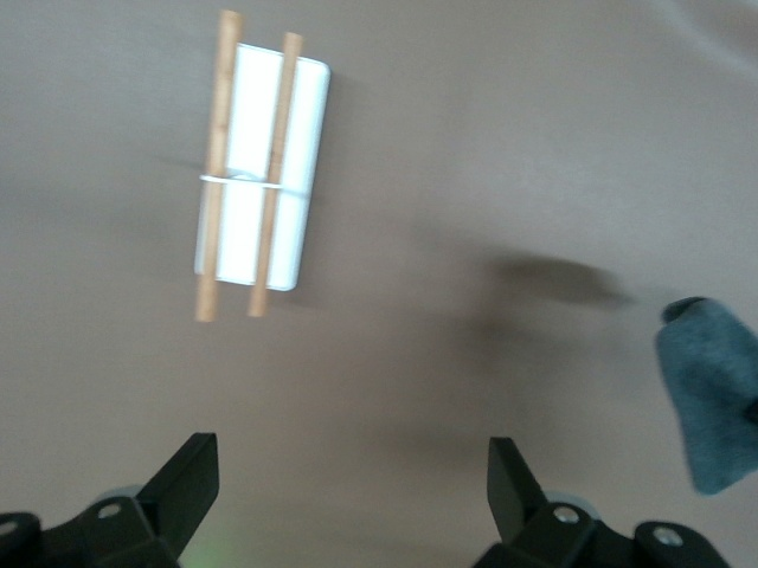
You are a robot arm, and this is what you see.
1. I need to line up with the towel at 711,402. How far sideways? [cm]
27.4 cm right
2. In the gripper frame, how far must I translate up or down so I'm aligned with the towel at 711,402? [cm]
4.7 cm down
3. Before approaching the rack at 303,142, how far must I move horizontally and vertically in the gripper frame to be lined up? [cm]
7.2 cm left; 18.5 cm up
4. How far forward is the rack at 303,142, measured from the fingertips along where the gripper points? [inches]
12.8 in
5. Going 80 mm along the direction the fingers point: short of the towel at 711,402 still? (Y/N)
Y
